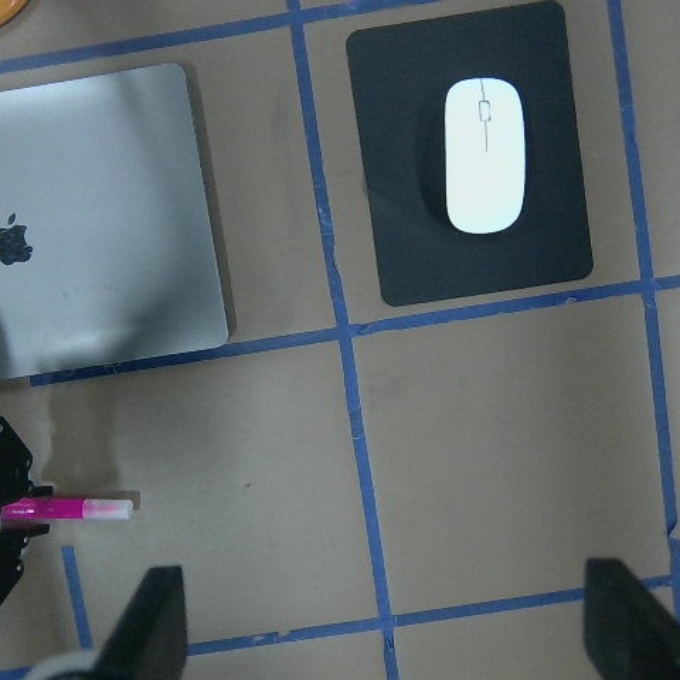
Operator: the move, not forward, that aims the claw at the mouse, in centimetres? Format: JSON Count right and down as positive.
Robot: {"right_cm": 9.5, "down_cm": -18.9}
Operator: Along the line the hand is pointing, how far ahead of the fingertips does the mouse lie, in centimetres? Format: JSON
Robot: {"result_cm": 33.2}
